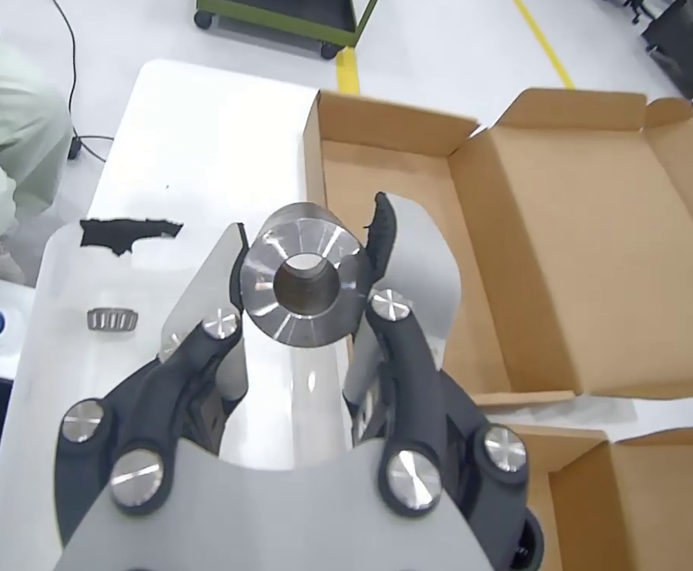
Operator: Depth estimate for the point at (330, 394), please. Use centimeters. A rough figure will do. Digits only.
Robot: 33
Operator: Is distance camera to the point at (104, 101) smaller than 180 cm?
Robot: yes
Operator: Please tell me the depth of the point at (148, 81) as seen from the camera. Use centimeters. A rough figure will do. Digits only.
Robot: 39
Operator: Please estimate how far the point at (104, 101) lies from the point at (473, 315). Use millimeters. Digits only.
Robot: 1213
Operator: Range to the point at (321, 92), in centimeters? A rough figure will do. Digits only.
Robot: 38
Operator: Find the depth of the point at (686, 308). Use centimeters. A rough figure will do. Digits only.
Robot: 38
